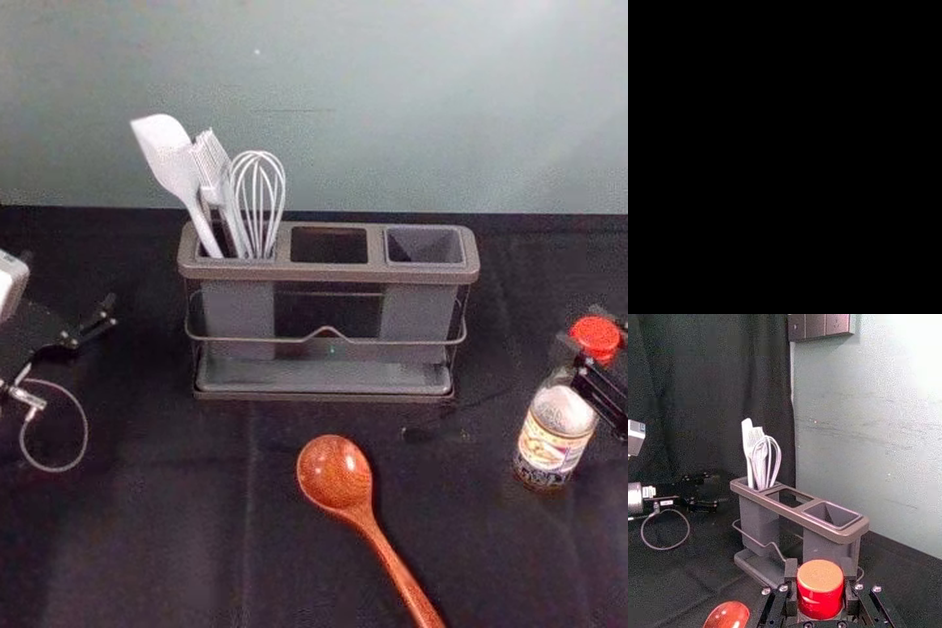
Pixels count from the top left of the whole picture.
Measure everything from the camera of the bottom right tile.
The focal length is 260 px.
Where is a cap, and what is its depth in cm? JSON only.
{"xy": [820, 588], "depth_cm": 13.1}
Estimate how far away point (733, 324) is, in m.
0.88
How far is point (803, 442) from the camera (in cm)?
107.8
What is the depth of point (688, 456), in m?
0.95
